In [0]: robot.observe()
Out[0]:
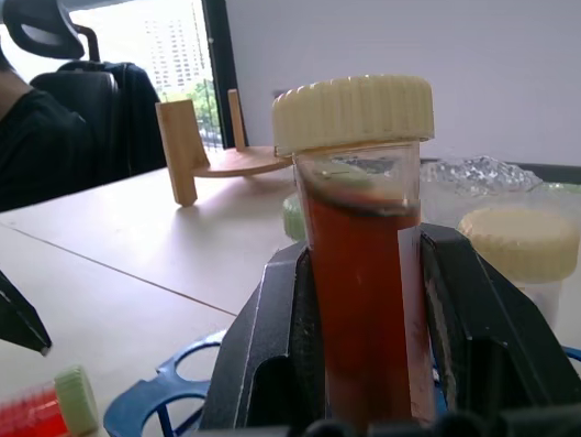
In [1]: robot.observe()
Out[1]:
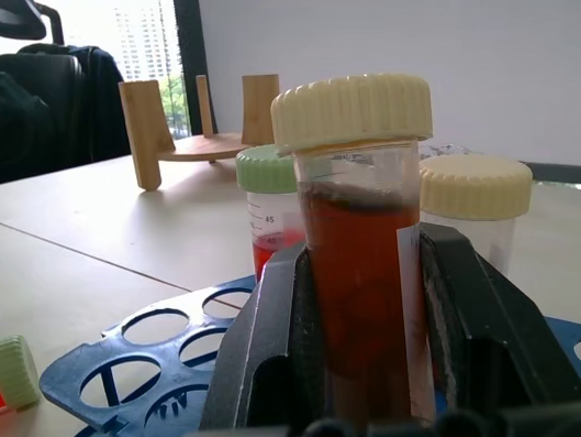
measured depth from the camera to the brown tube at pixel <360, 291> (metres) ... 0.082
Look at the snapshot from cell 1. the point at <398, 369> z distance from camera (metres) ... 0.086
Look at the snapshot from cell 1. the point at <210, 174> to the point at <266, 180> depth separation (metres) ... 0.468
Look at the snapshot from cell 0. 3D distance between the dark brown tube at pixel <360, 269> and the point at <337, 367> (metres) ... 0.023
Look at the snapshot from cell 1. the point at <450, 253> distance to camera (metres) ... 0.079
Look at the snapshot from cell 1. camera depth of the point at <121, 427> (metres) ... 0.127
